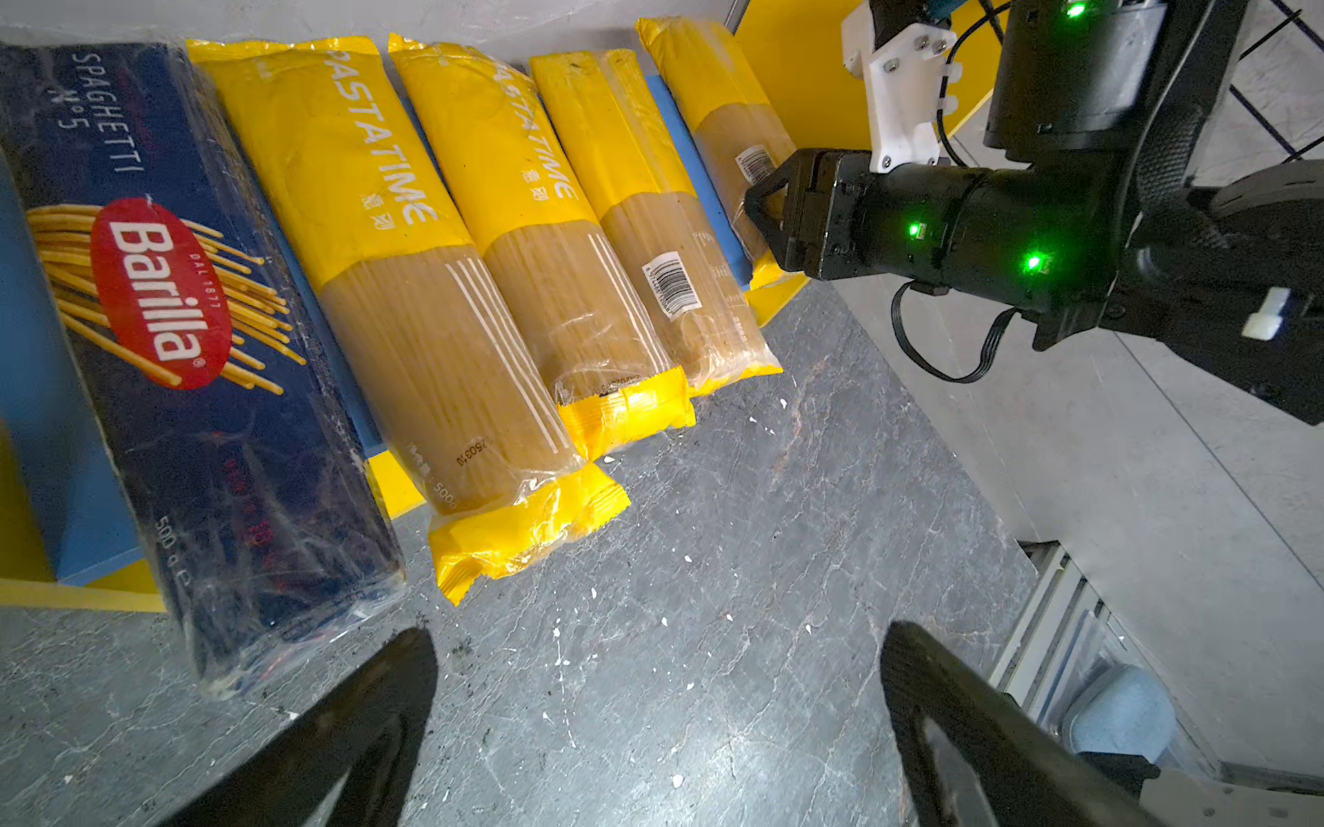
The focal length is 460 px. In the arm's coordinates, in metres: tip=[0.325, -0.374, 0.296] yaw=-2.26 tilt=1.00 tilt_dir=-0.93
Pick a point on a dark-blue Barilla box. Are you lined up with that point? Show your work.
Dark-blue Barilla box: pixel (178, 322)
Spot straight below the gripper: (521, 659)
Error right in the image: about -0.152 m
Error up in the image: about 0.103 m
Image right, in the arm's axes = (cos(yaw), sin(yaw)) = (cos(-2.26), sin(-2.26)) = (-0.636, -0.772)
Image up, in the arm's axes = (-sin(yaw), cos(yaw)) = (0.772, -0.636)
Move = error right * image right + error up * image up = -0.152 * (-0.636, -0.772) + 0.103 * (0.772, -0.636) = (0.176, 0.052) m
Target = tip + move = (0.325, -0.374) + (0.176, 0.052) = (0.501, -0.322) m
Distance to move = sqrt(0.176^2 + 0.052^2) = 0.184 m
Lined up (within 0.02 m)? 0.184 >= 0.02, so no
